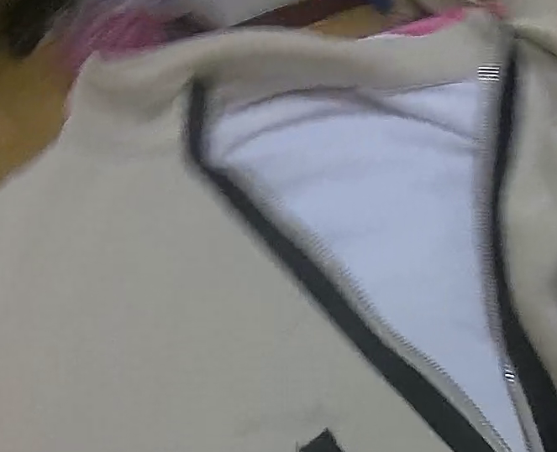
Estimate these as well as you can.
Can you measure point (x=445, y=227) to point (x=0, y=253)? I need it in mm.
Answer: 242 mm
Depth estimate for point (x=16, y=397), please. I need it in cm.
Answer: 27.3 cm
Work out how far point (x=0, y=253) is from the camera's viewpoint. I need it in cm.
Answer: 33.1 cm
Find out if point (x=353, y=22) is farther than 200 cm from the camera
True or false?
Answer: false
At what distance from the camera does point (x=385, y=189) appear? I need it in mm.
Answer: 336 mm
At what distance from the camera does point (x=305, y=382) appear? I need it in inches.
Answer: 10.4 in
